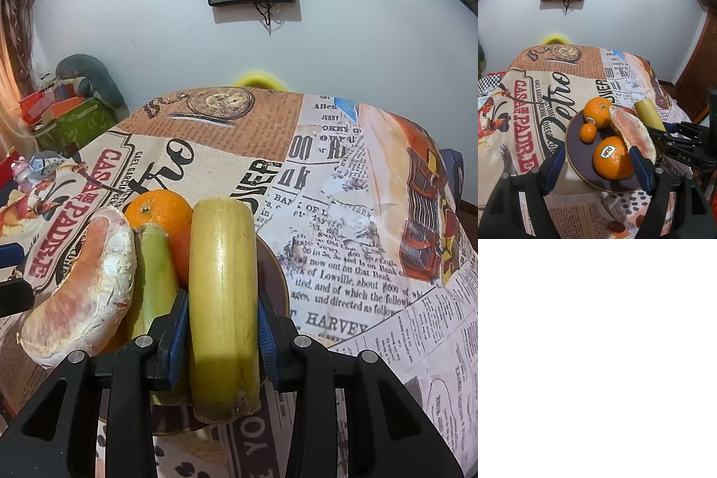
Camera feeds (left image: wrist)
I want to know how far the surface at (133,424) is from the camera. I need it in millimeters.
about 39 mm
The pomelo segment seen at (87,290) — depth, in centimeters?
about 9.2 cm
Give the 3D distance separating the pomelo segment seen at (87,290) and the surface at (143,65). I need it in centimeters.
about 143.1 cm
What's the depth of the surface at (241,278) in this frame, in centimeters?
about 10.0 cm
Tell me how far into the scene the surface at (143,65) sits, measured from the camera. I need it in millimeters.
about 953 mm
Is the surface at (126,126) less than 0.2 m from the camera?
no
